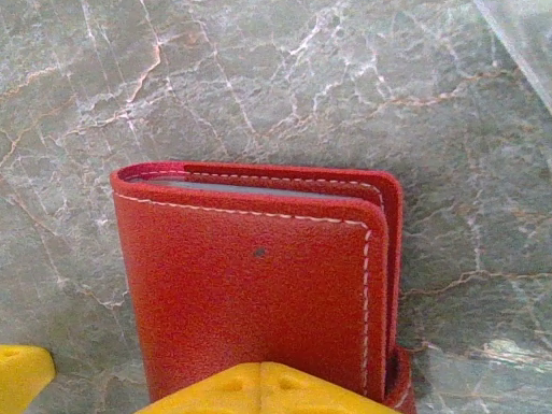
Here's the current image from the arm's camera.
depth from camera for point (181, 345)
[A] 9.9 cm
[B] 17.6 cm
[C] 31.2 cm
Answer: [A]
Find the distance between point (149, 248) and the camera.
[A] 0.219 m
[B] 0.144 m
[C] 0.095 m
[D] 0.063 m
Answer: [C]
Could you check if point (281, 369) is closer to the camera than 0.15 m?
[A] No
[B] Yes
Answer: [B]
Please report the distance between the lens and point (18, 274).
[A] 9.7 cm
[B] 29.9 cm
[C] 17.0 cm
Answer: [C]
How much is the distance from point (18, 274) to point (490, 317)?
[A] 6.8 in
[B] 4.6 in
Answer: [A]
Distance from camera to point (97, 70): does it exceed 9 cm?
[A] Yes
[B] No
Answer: [A]
